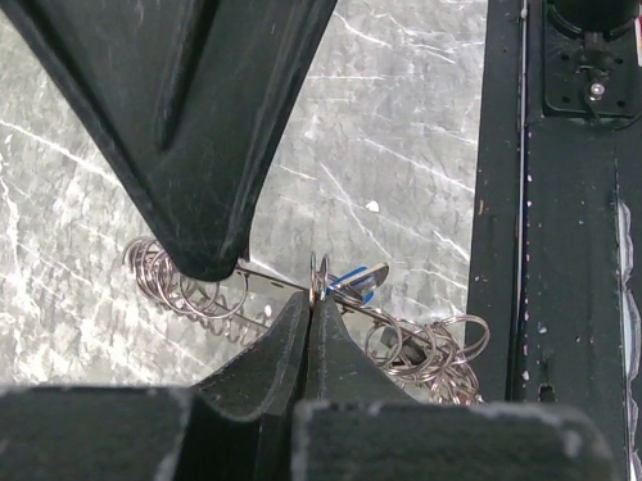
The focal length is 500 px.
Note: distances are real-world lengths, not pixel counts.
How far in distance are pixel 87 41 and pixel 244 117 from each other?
33 millimetres

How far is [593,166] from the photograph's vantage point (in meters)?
0.36

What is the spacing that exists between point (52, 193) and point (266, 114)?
35.9 cm

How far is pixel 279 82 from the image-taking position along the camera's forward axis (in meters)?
0.11

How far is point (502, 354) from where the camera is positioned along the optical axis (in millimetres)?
322

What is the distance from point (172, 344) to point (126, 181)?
262mm

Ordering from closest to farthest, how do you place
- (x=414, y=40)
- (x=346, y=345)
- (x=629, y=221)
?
(x=346, y=345), (x=629, y=221), (x=414, y=40)

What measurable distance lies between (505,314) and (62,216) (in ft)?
1.11

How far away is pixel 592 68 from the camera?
1.246 ft

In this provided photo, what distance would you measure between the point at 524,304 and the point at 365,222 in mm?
123

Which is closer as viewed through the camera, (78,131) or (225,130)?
(225,130)

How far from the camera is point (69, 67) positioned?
9.6 cm

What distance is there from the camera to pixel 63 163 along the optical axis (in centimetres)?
41.4

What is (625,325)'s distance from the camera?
1.030 ft

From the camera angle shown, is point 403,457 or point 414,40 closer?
point 403,457

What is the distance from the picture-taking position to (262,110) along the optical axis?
0.355 feet

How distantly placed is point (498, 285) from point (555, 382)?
71mm

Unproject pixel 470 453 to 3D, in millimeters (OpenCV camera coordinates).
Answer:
(9, 13, 31)

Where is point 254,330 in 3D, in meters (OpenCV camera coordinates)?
(-0.045, 0.061, 0.344)

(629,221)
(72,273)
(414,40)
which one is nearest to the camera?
(629,221)

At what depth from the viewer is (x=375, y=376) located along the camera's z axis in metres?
0.09

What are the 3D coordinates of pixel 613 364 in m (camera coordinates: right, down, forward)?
(0.184, 0.078, 0.307)

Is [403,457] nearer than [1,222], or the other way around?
[403,457]
